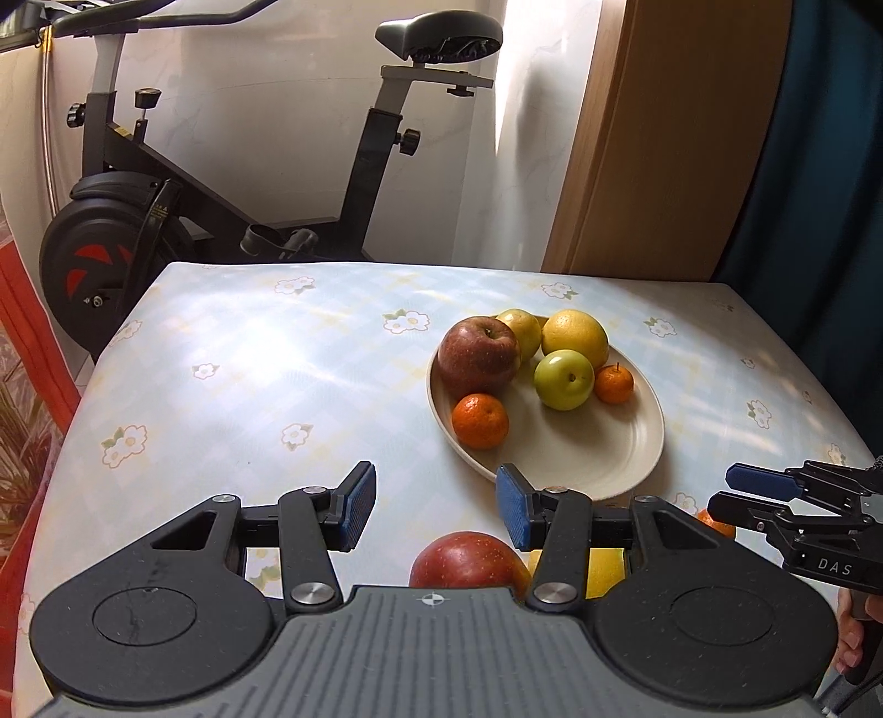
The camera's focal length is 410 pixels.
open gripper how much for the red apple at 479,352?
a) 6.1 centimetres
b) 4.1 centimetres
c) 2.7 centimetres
a
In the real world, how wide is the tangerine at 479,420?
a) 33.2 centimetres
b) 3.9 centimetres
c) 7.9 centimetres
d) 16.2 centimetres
b
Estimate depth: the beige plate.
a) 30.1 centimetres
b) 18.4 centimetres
a
